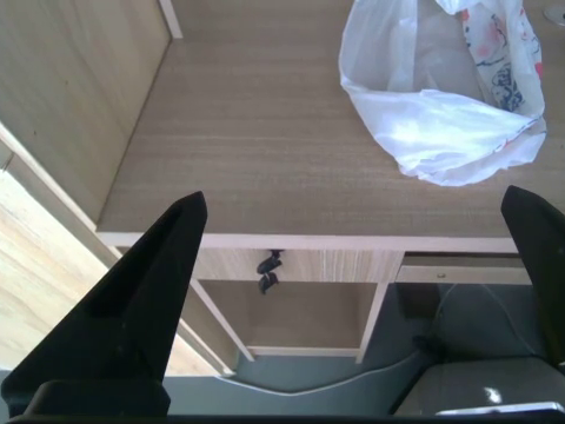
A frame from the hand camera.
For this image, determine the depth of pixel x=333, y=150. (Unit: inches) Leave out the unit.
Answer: 17.8
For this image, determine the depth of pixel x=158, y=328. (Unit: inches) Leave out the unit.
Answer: 3.8
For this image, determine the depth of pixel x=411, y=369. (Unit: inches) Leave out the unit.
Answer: 38.5
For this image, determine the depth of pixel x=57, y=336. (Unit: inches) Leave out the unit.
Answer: 3.1
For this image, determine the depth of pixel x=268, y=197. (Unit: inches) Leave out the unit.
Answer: 16.5
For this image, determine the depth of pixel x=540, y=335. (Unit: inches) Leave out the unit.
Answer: 39.1
